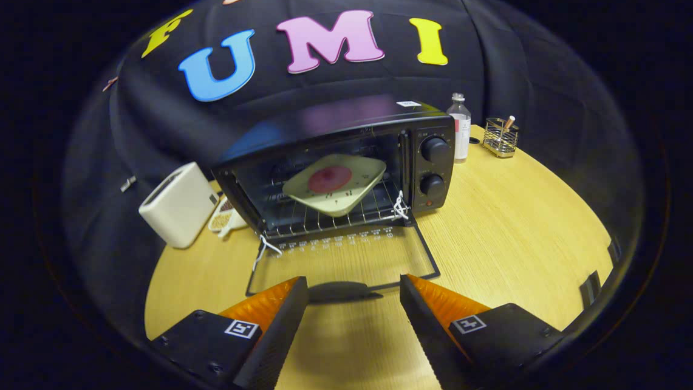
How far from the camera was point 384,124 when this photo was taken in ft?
0.683

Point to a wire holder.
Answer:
[500, 136]

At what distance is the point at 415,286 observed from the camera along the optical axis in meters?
0.118

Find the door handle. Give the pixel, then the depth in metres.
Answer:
(341, 291), 0.234 metres

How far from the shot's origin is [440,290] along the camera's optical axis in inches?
4.20

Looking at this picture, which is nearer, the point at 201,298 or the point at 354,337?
the point at 354,337

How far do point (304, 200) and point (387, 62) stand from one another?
2.201 feet

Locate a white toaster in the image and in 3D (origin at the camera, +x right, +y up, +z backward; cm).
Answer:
[179, 205], at (-38.5, -2.2, -33.7)

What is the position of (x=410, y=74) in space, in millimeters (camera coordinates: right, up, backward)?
(244, 536, -603)

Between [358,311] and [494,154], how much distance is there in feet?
1.851

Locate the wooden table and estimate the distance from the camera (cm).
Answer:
[502,229], 25.5 cm

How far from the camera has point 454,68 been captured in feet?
1.937

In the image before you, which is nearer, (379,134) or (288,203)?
(379,134)

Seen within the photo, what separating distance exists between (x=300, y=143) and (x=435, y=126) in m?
0.160

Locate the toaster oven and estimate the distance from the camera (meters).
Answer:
(344, 174), 0.318 meters

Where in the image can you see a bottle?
[459, 129]

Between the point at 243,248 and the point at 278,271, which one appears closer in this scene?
the point at 278,271

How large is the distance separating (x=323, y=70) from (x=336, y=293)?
2.378ft

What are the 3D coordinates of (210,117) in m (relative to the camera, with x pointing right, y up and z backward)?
(-0.503, 0.332, -0.555)

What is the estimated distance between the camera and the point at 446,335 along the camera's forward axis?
0.192ft

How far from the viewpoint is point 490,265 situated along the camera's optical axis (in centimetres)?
21.4

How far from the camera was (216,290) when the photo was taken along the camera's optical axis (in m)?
0.266

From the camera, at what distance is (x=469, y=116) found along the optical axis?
1.217 ft
